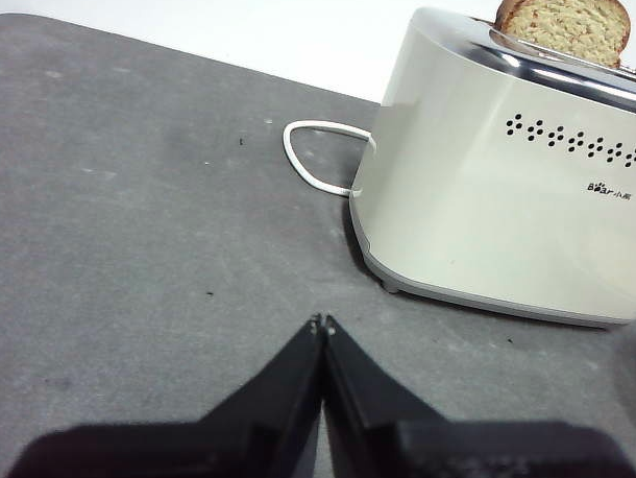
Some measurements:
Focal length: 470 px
distance from camera to the spot at pixel (529, 282) (meters)? Return JSON. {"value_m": 0.336}
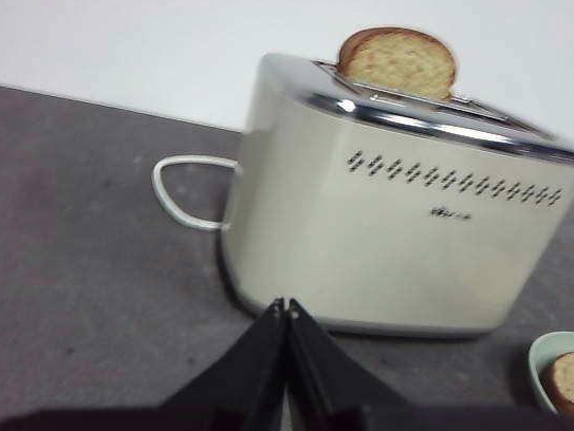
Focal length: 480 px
distance from camera to the spot at pixel (437, 43) (meters)? Return JSON. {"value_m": 0.383}
